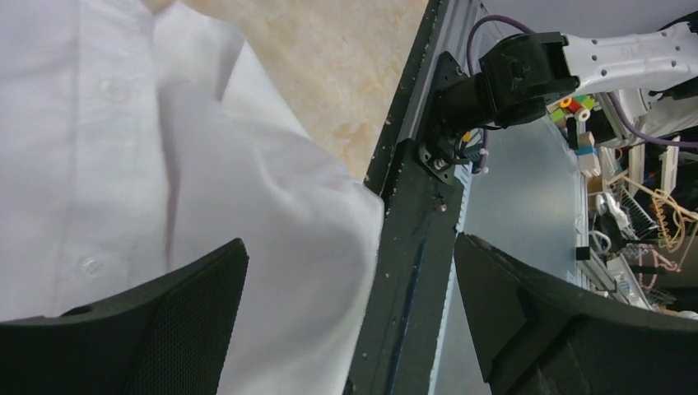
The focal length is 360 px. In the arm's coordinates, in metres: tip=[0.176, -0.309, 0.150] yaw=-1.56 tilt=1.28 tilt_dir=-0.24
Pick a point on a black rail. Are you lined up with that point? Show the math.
Black rail: at (412, 271)
Where the gripper would land if it went straight down: (351, 244)
Gap right in the picture ≈ 0.197 m
Gap up in the picture ≈ 0.017 m (measured in the arm's xy plane; from this camera angle, the point appears below the landing spot)
Picture right, in the arm's axes = (cos(yaw), sin(yaw)) = (cos(-1.56), sin(-1.56)) = (0.011, -1.000)
Picture up, in the arm's axes = (-sin(yaw), cos(yaw)) = (1.000, 0.011)
Move = gap right · picture right + gap up · picture up = 0.197 · (0.011, -1.000) + 0.017 · (1.000, 0.011) = (0.019, -0.197) m
Goal = tip + move = (0.176, -0.309) + (0.019, -0.197) = (0.195, -0.506) m
Length of the move = √(0.019² + (-0.197)²) = 0.198 m
Lined up (within 0.02 m)? 0.198 ≥ 0.02, so no
